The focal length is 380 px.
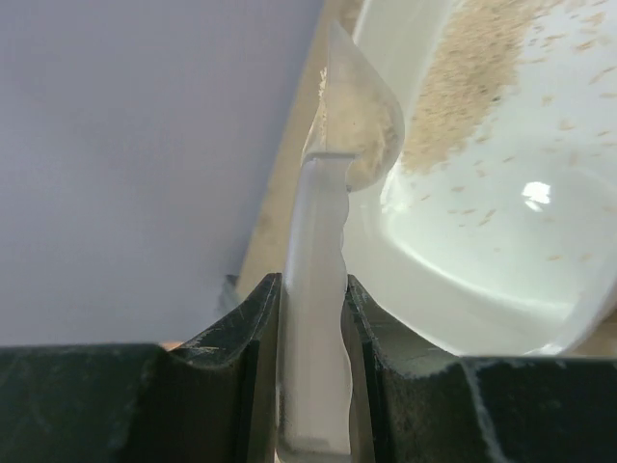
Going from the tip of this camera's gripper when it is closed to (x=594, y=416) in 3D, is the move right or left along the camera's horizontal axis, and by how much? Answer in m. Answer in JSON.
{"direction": "right", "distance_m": 0.024}

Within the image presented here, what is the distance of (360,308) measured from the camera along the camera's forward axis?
10.7 cm

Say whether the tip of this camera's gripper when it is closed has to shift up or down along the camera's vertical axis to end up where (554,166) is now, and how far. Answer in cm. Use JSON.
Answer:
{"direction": "up", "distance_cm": 6.7}

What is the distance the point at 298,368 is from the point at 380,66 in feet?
1.109

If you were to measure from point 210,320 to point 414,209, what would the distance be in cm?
53.9

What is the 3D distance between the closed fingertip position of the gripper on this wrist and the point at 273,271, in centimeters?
46.0

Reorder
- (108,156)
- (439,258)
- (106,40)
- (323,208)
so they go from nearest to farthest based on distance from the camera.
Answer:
(323,208), (439,258), (106,40), (108,156)

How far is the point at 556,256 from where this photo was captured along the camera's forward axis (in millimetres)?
248

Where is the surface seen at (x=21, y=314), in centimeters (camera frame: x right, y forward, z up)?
(-48.0, 61.1, -12.6)

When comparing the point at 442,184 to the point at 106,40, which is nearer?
the point at 442,184

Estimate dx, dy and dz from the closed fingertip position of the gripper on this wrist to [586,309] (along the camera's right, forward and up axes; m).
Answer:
(0.117, 0.011, -0.013)

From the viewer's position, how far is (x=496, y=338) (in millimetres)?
276

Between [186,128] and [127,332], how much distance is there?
38.6 centimetres

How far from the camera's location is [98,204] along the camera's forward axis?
0.604m

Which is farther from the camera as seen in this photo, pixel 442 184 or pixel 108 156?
pixel 108 156

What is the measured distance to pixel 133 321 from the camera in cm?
69.5

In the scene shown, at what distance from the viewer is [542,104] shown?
0.894 feet

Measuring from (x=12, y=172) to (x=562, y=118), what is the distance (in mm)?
671

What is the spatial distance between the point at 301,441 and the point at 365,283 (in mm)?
305

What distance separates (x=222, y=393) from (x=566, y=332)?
6.65 inches

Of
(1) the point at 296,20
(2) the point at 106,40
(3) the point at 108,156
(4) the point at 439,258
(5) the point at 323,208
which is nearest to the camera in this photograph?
(5) the point at 323,208

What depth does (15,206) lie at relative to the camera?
0.556 meters

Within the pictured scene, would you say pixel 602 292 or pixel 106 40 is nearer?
pixel 602 292

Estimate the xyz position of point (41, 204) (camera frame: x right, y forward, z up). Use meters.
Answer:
(-0.417, 0.570, 0.051)

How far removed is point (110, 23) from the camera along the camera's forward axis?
53.3 centimetres

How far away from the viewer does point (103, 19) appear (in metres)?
0.529

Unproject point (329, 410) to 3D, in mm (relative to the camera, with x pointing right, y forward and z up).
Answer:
(4, 111, -51)
